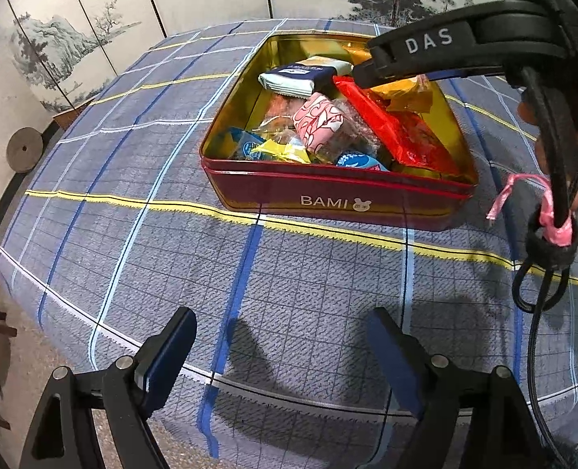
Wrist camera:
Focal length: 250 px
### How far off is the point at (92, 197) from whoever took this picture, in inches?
The camera is 8.1 in from the point at (92, 197).

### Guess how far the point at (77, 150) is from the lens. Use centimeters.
The point at (77, 150) sits about 25.8 cm away.

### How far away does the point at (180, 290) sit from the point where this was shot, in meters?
Its depth is about 0.151 m.

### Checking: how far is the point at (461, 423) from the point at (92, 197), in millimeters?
It's about 371 mm.

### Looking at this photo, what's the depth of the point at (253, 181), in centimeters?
About 14.4 cm.

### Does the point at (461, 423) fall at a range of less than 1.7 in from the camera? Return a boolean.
false

